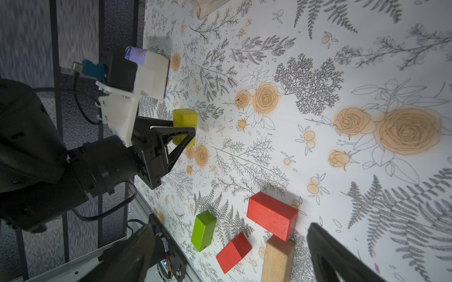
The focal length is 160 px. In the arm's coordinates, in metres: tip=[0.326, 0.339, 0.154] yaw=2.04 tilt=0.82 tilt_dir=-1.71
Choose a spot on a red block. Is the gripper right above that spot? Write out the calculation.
Red block: pixel (273, 214)
Going straight down, the gripper lands at: (302, 182)
Error right in the image ≈ -0.026 m
Error up in the image ≈ -0.037 m
Image right, in the arm's axes = (cos(yaw), sin(yaw)) = (cos(2.04), sin(2.04)) = (-0.452, 0.892)
Image up, in the arm's axes = (-sin(yaw), cos(yaw)) = (-0.892, -0.452)
Move = error right · image right + error up · image up = -0.026 · (-0.452, 0.892) + (-0.037) · (-0.892, -0.452) = (0.045, -0.006) m
Goal = tip + move = (0.326, 0.339) + (0.045, -0.006) = (0.371, 0.333) m
Length of the move = √(0.045² + (-0.006)²) = 0.045 m
Lined up (within 0.02 m)? 0.045 ≥ 0.02, so no
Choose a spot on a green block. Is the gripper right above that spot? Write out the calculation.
Green block: pixel (206, 220)
Going straight down, the gripper lands at: (302, 182)
Error right in the image ≈ -0.165 m
Error up in the image ≈ -0.096 m
Image right, in the arm's axes = (cos(yaw), sin(yaw)) = (cos(2.04), sin(2.04)) = (-0.452, 0.892)
Image up, in the arm's axes = (-sin(yaw), cos(yaw)) = (-0.892, -0.452)
Move = error right · image right + error up · image up = -0.165 · (-0.452, 0.892) + (-0.096) · (-0.892, -0.452) = (0.160, -0.104) m
Goal = tip + move = (0.326, 0.339) + (0.160, -0.104) = (0.486, 0.235) m
Length of the move = √(0.160² + (-0.104)²) = 0.191 m
Lined up (within 0.02 m)? 0.191 ≥ 0.02, so no
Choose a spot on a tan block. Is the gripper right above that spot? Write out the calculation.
Tan block: pixel (280, 250)
Going straight down, the gripper lands at: (302, 182)
Error right in the image ≈ -0.017 m
Error up in the image ≈ -0.076 m
Image right, in the arm's axes = (cos(yaw), sin(yaw)) = (cos(2.04), sin(2.04)) = (-0.452, 0.892)
Image up, in the arm's axes = (-sin(yaw), cos(yaw)) = (-0.892, -0.452)
Move = error right · image right + error up · image up = -0.017 · (-0.452, 0.892) + (-0.076) · (-0.892, -0.452) = (0.075, 0.019) m
Goal = tip + move = (0.326, 0.339) + (0.075, 0.019) = (0.401, 0.358) m
Length of the move = √(0.075² + 0.019²) = 0.077 m
Lined up (within 0.02 m)? 0.077 ≥ 0.02, so no
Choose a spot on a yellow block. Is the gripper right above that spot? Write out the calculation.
Yellow block: pixel (184, 116)
Going straight down, the gripper lands at: (302, 182)
Error right in the image ≈ -0.160 m
Error up in the image ≈ 0.083 m
Image right, in the arm's axes = (cos(yaw), sin(yaw)) = (cos(2.04), sin(2.04)) = (-0.452, 0.892)
Image up, in the arm's axes = (-sin(yaw), cos(yaw)) = (-0.892, -0.452)
Move = error right · image right + error up · image up = -0.160 · (-0.452, 0.892) + 0.083 · (-0.892, -0.452) = (-0.002, -0.180) m
Goal = tip + move = (0.326, 0.339) + (-0.002, -0.180) = (0.324, 0.159) m
Length of the move = √((-0.002)² + (-0.180)²) = 0.180 m
Lined up (within 0.02 m)? 0.180 ≥ 0.02, so no
